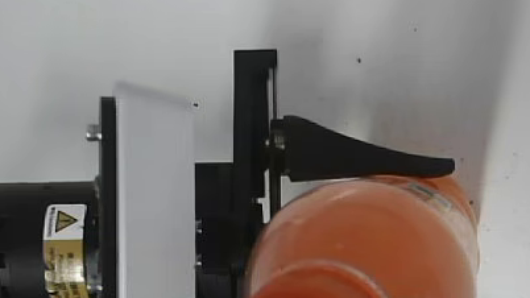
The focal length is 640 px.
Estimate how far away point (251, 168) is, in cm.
25.0
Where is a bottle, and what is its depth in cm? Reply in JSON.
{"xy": [357, 245], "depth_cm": 14.6}
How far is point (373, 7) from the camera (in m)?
0.330
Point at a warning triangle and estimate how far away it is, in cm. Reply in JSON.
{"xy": [65, 219], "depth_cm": 24.3}
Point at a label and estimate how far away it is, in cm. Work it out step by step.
Position in the image: (65, 282)
Edges: (44, 261), (84, 258)
Size in pixels = √((84 - 44)² + (261 - 258)²) = 40 px
Physical size ≈ 1.5 cm
Distance from the camera = focal length × physical size / size in pixels = 640 × 1.5 / 40 = 24.0 cm
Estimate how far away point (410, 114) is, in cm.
33.0
